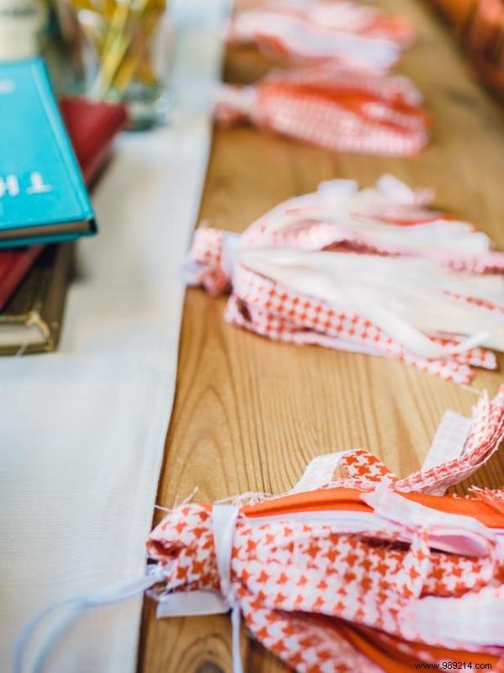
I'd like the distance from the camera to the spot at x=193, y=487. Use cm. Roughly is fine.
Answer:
68
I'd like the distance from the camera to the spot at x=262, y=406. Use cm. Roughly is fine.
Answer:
74
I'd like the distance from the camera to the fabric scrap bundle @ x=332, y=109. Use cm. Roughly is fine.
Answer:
105
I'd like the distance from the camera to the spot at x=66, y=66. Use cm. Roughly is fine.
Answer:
111
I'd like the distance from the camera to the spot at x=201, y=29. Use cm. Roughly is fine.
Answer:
128
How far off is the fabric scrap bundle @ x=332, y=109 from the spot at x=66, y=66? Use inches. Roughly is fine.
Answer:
11
